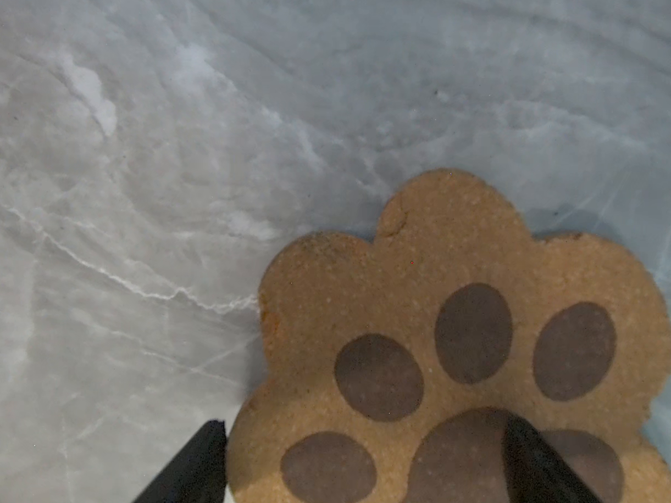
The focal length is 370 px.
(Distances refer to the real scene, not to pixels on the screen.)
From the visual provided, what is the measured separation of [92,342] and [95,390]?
0.013 m

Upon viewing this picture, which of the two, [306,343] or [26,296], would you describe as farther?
[26,296]

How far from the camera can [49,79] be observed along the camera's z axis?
0.111 m

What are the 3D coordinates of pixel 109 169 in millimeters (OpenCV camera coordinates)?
(-64, -22, 111)

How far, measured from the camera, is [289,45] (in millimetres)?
99

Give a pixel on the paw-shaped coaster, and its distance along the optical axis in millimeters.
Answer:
[474, 250], 92 millimeters

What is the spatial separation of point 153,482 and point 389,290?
0.202ft

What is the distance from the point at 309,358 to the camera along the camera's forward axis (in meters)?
0.099

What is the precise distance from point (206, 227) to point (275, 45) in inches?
1.99

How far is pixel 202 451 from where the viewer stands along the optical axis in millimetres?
87

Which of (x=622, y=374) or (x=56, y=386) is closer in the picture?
(x=622, y=374)

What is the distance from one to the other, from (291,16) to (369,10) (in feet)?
0.069

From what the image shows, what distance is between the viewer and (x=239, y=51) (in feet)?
0.332

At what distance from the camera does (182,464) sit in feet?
0.274

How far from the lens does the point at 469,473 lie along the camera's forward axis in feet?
0.320

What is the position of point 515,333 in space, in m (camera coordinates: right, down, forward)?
(0.047, 0.020, 0.093)

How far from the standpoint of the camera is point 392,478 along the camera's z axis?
0.328 feet
